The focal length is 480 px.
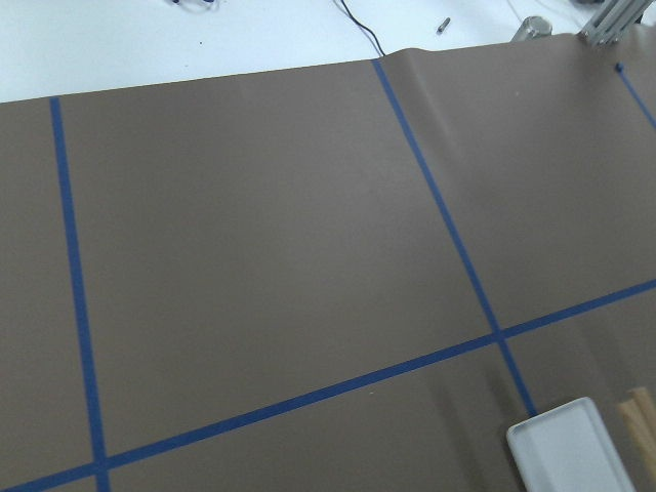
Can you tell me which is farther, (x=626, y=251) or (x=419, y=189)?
(x=626, y=251)

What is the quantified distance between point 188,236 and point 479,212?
387 millimetres

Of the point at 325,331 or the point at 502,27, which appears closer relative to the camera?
the point at 325,331

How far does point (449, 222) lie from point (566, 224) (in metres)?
0.209

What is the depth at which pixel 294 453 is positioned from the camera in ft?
1.498

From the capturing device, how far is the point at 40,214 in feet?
1.472

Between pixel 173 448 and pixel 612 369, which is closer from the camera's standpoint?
pixel 173 448

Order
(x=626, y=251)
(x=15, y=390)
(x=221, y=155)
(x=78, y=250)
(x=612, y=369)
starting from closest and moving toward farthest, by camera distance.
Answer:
(x=15, y=390) → (x=78, y=250) → (x=221, y=155) → (x=612, y=369) → (x=626, y=251)

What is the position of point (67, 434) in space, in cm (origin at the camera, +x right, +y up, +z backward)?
(-21.8, -15.5, -39.6)

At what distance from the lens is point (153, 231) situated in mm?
482

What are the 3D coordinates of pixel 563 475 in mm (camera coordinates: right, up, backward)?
(265, -256, -537)

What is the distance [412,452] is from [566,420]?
0.671ft

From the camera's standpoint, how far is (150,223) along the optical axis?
1.586 feet

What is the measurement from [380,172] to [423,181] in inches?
2.50

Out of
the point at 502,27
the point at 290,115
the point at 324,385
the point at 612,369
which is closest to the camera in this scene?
the point at 324,385

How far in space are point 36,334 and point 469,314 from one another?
18.20 inches

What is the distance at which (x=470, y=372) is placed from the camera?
55.9cm

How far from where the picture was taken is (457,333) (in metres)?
0.571

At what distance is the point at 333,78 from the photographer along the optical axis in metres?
0.642

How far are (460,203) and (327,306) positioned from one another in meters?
0.252

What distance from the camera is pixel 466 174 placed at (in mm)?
668

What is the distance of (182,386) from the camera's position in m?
0.442

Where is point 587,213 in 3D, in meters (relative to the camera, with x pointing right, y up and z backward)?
(0.398, 0.054, -0.731)
